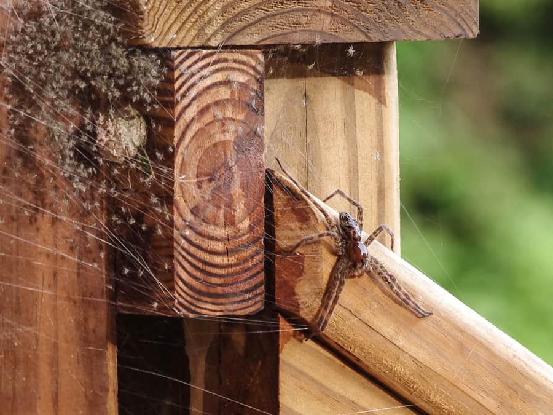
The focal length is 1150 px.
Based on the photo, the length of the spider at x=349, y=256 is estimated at 3 in.
